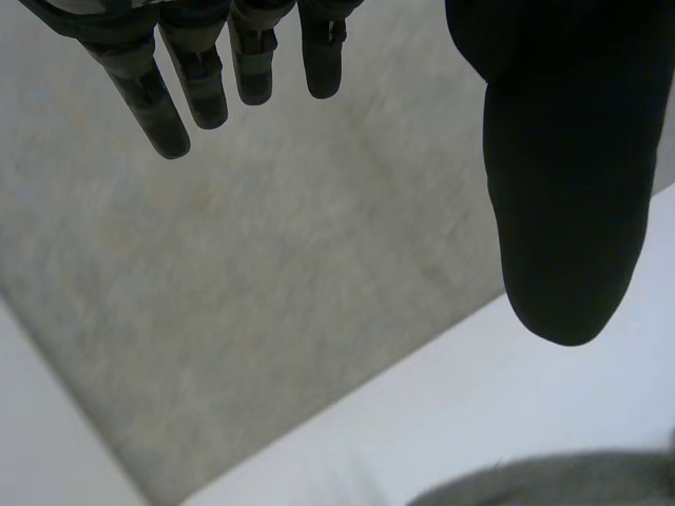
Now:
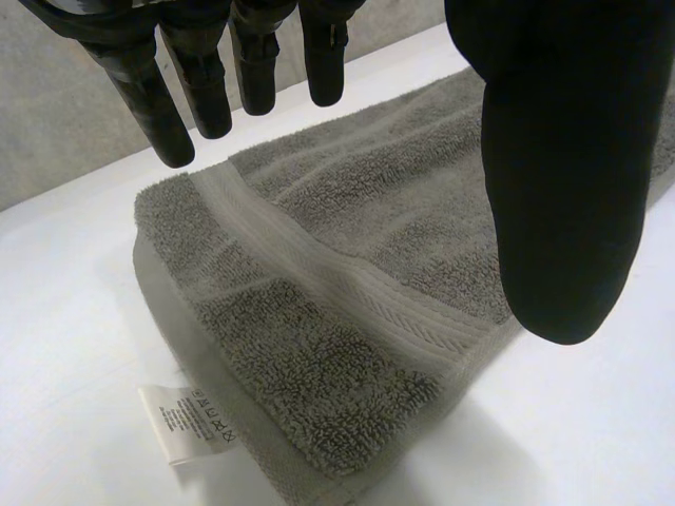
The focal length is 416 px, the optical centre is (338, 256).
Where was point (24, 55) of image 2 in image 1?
[210, 362]
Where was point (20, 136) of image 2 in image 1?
[201, 429]
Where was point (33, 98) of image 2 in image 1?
[213, 395]
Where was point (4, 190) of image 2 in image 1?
[184, 480]
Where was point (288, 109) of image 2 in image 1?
[444, 382]
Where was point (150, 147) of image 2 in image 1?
[308, 420]
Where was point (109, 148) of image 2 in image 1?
[272, 426]
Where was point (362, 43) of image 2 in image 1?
[497, 285]
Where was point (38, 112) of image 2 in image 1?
[216, 406]
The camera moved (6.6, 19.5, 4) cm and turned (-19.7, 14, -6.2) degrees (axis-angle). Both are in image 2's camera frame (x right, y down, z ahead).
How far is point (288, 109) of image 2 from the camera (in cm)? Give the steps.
In image 1: (444, 382)
Lens distortion: small
With the camera's turn undone = (444, 382) rotated by (19.7, -14, 6.2) degrees = (331, 238)
Shift in y = 238 - 109 = 129 px
Pixels from centre = 238 - 256 = -18 px
Depth = (focal length * move down - pixels from centre * move ahead) / shift = (416 * 19.5 - (-18) * 4) / 129 = (8112 - (-72)) / 129 = 8184 / 129 = 63.4 cm
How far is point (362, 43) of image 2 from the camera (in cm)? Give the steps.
In image 1: (497, 285)
Lens distortion: small
With the camera's turn undone = (497, 285) rotated by (19.7, -14, 6.2) degrees = (395, 153)
Shift in y = 153 - 43 = 110 px
Pixels from centre = 153 - 256 = -103 px
Depth = (focal length * move down - pixels from centre * move ahead) / shift = (416 * 19.5 - (-103) * 4) / 110 = (8112 - (-412)) / 110 = 8524 / 110 = 77.5 cm
